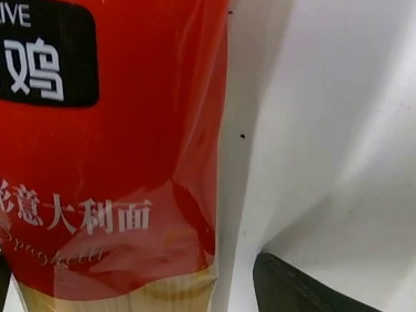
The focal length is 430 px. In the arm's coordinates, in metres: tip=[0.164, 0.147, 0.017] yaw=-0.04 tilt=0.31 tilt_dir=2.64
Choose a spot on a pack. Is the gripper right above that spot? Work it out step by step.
Pack: at (106, 164)
Spot straight below the gripper: (130, 260)
Offset right in the picture ≈ 0.003 m
Offset up in the picture ≈ 0.056 m
Picture right, in the arm's axes = (cos(yaw), sin(yaw)) = (cos(-0.04), sin(-0.04)) = (0.999, -0.040)
Picture up, in the arm's axes = (-sin(yaw), cos(yaw)) = (0.040, 0.999)
Move = offset right × picture right + offset up × picture up = 0.003 × (0.999, -0.040) + 0.056 × (0.040, 0.999) = (0.005, 0.056) m
New position = tip + move = (0.164, 0.147) + (0.005, 0.056) = (0.169, 0.203) m
Distance to move = √(0.005² + 0.056²) = 0.056 m
Lined up (within 0.02 m)? 0.056 ≥ 0.02, so no
